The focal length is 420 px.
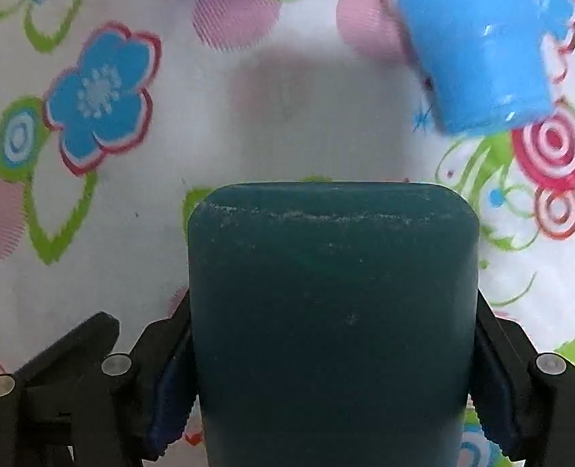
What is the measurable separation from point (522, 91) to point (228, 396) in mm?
154

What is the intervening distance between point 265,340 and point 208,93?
168 mm

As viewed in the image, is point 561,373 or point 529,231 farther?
point 529,231

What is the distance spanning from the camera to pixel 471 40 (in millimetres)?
145

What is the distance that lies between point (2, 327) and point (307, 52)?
25.4cm

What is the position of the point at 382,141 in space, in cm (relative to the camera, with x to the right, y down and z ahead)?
(4.7, -4.6, 20.0)

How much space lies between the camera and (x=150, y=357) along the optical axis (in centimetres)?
8.6

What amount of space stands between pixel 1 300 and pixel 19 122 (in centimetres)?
11.6

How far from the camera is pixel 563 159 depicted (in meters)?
0.186

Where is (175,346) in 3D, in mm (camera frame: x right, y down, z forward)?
(-25, 26, 90)

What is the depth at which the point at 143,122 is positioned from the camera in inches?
8.61

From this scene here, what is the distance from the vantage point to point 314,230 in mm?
80

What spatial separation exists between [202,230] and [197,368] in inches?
1.28

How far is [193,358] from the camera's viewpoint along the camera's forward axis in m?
0.095

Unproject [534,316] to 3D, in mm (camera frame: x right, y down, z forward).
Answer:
(122, 46, 182)

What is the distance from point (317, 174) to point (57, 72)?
0.613ft

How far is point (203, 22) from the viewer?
22.0 centimetres

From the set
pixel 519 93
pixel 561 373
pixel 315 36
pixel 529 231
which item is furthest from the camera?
pixel 315 36

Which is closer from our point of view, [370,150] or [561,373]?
[561,373]

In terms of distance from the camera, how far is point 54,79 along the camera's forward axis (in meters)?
0.232

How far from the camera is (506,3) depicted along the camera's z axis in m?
0.136

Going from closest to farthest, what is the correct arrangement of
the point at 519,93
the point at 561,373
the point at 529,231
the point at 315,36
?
1. the point at 561,373
2. the point at 519,93
3. the point at 529,231
4. the point at 315,36
